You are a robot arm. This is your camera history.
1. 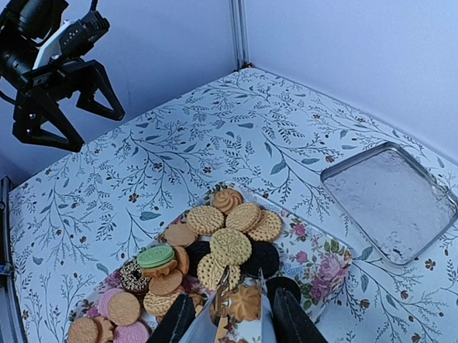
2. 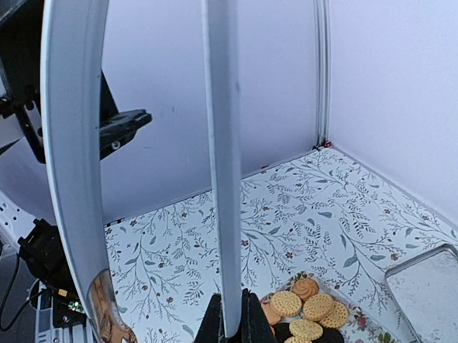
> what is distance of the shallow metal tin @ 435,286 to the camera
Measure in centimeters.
Roughly 32.6 cm.
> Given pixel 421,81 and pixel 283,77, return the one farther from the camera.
Pixel 283,77 lies farther out.
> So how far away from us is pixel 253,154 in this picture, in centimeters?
Around 74.7 cm.
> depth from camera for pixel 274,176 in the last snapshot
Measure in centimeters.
Looks like 66.5 cm.
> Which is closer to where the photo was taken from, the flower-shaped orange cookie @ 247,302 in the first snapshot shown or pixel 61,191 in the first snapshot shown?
The flower-shaped orange cookie @ 247,302 in the first snapshot shown is closer to the camera.
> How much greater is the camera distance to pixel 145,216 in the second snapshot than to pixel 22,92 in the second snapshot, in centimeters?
The gap is 46.8 cm.
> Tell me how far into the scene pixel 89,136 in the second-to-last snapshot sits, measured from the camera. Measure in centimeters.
Maybe 58.5 cm.
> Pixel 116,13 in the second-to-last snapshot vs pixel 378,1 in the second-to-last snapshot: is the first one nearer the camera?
No.
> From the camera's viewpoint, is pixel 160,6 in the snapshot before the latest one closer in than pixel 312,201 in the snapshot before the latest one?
No.
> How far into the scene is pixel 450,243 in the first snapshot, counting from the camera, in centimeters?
Around 26.8 cm.
